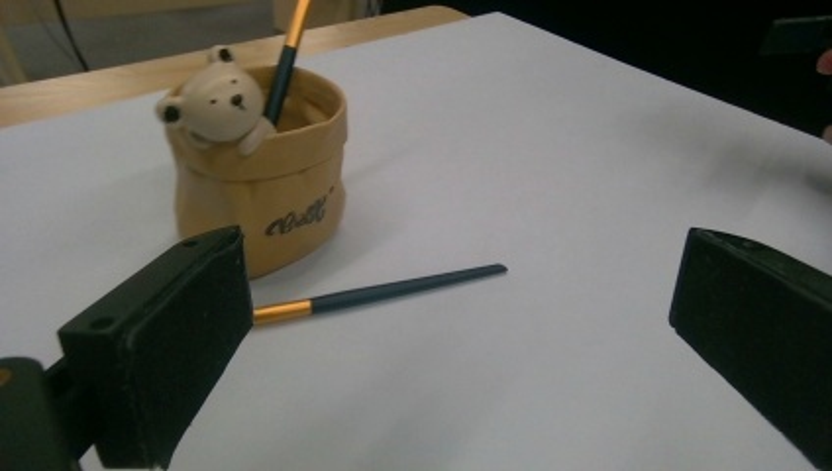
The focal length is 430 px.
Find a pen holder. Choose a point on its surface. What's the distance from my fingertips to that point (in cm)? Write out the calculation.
Where the fingertips would meet: at (453, 243), depth ≈ 11.2 cm
Pen holder: at (269, 191), depth ≈ 18.0 cm
Ahead = object depth - fingertip depth = 18.0 - 11.2 = 6.8 cm
Right of the fingertips ≈ -7.2 cm
Down from the fingertips ≈ -2.1 cm
Distance = √(ahead² + right² + down²) = √(6.8² + (-7.2)² + (-2.1)²) = 10.1 cm
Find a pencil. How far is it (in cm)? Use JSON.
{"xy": [322, 305], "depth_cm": 20.1}
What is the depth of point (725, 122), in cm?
43.4
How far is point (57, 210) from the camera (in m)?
0.225
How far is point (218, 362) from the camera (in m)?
0.077
